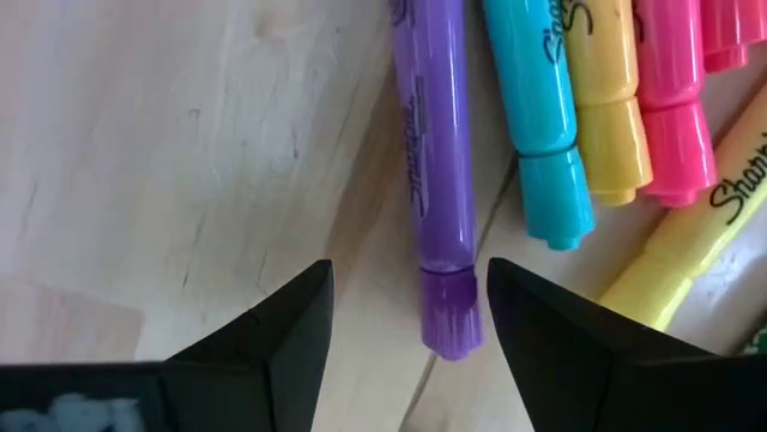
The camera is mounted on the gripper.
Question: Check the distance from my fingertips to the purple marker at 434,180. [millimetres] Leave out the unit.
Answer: 29

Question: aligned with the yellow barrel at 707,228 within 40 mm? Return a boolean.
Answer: False

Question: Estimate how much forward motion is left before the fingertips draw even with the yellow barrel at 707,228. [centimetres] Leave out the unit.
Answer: 0.7

